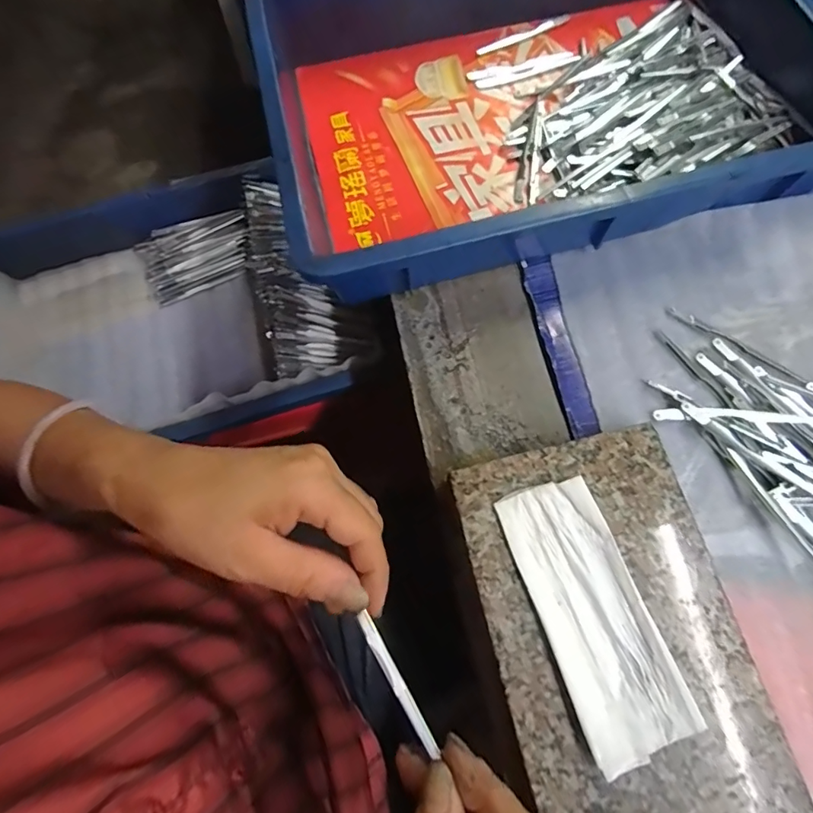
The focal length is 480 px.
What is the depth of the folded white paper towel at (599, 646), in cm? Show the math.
Edges: (515, 492), (649, 763)
Physical size ≈ 16.4 cm
Size in the image = √((649 − 515)² + (763 − 492)²) = 302 px
Distance = focal length × physical size ÷ size in the image = 480 × 16.4 ÷ 302 = 26.1 cm
